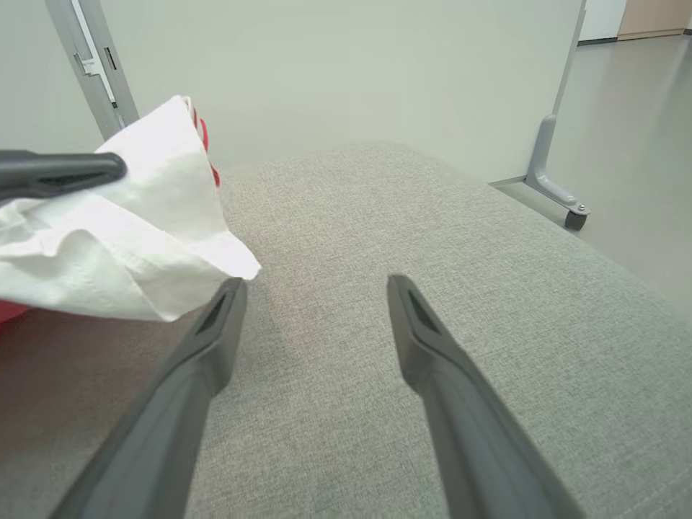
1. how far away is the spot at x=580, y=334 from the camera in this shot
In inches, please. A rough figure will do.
~9in
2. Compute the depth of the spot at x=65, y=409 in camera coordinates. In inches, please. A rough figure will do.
~7in
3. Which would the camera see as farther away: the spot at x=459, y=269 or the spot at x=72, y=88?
The spot at x=72, y=88
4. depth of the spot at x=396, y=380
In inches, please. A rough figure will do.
~8in
